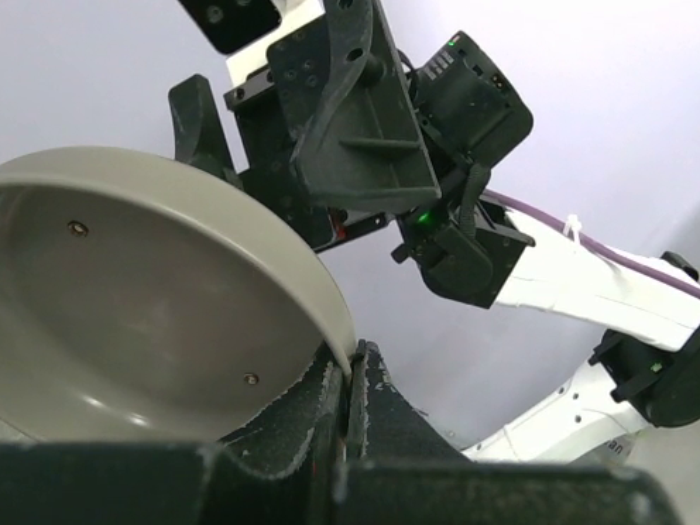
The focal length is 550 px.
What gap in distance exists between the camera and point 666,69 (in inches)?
25.95

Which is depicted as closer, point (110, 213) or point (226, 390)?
point (110, 213)

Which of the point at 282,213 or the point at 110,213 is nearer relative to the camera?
the point at 110,213

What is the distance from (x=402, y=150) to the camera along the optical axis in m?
0.227

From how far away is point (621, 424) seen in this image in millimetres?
474

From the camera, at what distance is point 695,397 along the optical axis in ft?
1.477

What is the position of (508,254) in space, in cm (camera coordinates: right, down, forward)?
(10.3, -0.5, 35.4)

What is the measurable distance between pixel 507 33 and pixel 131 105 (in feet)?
1.548

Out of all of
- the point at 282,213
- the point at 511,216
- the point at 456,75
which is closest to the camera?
the point at 282,213

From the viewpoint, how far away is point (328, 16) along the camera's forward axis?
0.242 meters

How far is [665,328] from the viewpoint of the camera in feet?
1.395

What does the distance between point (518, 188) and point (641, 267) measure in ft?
1.160

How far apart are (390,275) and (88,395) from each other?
62.9 cm

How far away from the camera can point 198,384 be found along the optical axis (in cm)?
16.6

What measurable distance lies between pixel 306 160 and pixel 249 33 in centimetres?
15.1

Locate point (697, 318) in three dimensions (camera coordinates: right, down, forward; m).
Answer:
(0.278, 0.044, 0.423)

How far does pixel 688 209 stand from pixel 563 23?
1.014 feet

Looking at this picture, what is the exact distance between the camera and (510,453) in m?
0.514

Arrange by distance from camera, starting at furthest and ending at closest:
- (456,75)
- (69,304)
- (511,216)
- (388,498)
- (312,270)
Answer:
(511,216)
(456,75)
(69,304)
(312,270)
(388,498)

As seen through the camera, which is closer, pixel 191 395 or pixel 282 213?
pixel 191 395

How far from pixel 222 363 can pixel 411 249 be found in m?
0.196

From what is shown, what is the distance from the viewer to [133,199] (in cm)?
10.2

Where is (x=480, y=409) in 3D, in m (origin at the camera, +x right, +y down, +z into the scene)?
(0.211, 0.238, 0.873)
